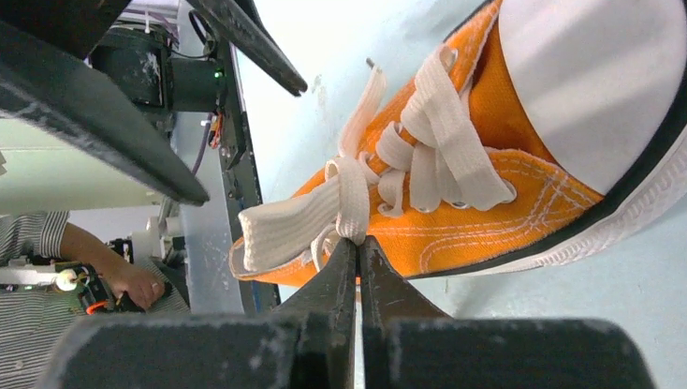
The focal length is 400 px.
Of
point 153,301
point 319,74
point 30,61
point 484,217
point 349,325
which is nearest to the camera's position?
point 349,325

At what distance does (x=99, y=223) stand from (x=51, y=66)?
219.9 cm

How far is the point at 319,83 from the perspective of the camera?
307 millimetres

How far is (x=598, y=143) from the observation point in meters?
0.096

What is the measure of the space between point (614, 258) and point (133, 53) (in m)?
0.461

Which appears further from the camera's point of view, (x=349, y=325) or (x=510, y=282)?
(x=510, y=282)

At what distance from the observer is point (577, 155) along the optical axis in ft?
0.330

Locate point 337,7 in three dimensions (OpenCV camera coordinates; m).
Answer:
(-0.004, -0.128, 0.276)

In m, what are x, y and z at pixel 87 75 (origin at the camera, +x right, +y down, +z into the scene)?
(-0.079, -0.037, 0.126)

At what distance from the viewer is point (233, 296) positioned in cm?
55.1

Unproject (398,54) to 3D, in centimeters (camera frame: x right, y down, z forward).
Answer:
(3.1, -7.8, 22.3)

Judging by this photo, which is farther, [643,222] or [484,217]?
[484,217]

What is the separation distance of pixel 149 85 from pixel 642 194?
1.500 feet

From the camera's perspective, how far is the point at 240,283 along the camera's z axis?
0.521 m

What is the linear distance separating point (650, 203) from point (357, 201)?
0.081m

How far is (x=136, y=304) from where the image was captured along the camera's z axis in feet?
2.890

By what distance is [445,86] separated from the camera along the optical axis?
0.378 feet

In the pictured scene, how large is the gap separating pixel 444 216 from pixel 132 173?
0.098m

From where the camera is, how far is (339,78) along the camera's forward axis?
0.920ft

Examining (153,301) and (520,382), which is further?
(153,301)

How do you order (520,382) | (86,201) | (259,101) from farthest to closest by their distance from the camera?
(86,201)
(259,101)
(520,382)

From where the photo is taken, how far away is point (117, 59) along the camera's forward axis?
42.0cm

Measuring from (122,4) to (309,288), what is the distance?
124 mm
